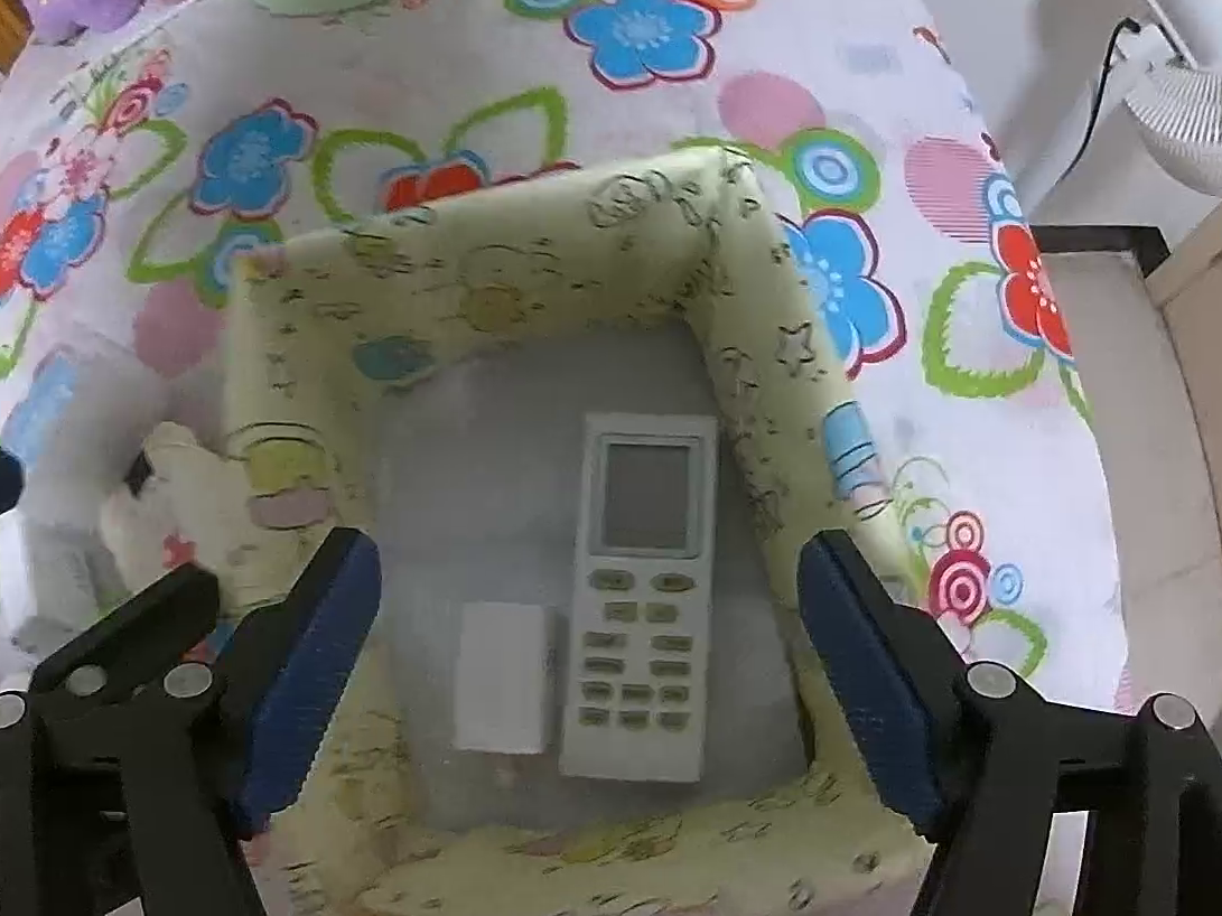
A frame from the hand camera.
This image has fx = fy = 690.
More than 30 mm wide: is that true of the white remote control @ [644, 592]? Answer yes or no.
Yes
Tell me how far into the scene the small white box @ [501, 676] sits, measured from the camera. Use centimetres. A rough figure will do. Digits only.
18
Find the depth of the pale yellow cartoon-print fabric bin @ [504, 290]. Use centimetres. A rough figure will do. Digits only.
21
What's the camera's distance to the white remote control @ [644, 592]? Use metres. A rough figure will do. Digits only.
0.21
